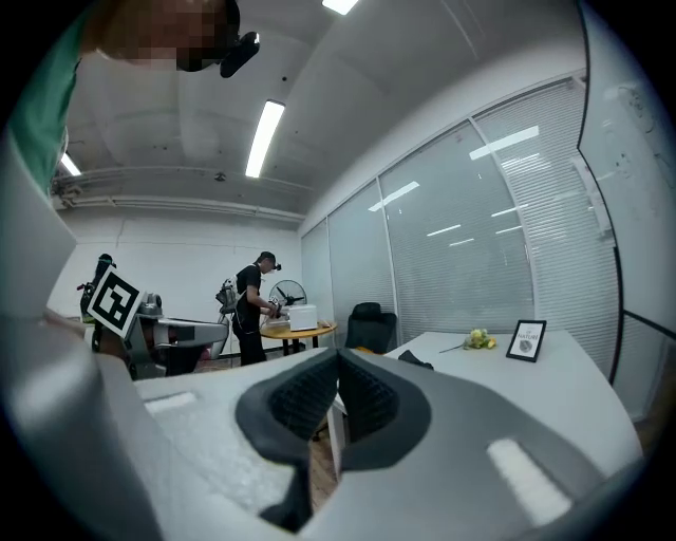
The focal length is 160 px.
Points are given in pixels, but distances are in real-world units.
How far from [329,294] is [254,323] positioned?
125.5 cm

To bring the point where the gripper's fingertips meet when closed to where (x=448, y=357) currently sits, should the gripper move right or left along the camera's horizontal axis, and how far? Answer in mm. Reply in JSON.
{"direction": "right", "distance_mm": 572}

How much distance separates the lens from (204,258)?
8.233 ft

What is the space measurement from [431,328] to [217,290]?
3328 millimetres

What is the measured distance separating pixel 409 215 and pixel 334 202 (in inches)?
53.81

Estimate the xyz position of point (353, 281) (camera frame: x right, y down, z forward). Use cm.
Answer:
(18.6, 15.5, 200.3)

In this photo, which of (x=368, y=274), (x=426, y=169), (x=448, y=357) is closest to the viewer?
(x=448, y=357)

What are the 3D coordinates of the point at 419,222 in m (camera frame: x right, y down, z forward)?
(0.723, -0.418, 1.299)

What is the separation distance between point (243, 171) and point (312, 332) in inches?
131.02

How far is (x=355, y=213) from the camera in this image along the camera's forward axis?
2.010m

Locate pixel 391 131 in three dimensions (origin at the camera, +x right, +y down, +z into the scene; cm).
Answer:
(62.9, -164.6, 150.0)

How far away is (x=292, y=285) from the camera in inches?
117.30

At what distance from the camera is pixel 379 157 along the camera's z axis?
5.442 ft

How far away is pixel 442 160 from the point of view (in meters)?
1.084

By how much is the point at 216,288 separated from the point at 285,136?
3000 millimetres

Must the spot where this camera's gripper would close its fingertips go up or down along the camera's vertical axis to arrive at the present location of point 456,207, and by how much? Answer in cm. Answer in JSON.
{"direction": "up", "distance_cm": 53.4}

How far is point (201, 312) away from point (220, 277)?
2.419 ft

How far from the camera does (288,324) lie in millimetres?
1893

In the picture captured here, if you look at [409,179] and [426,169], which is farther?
[409,179]

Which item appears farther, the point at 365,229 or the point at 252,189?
the point at 252,189

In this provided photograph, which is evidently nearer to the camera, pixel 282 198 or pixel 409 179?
pixel 409 179

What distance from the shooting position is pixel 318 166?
2.698 m

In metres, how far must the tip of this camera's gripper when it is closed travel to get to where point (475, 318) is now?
1.300

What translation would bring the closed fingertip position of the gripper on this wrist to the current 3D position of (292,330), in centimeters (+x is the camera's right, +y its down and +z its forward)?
(-49.1, 59.9, 150.5)

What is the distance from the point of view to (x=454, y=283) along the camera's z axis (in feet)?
3.449

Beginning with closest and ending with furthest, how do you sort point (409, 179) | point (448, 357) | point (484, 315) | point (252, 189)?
1. point (448, 357)
2. point (484, 315)
3. point (409, 179)
4. point (252, 189)

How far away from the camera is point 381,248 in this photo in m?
1.645
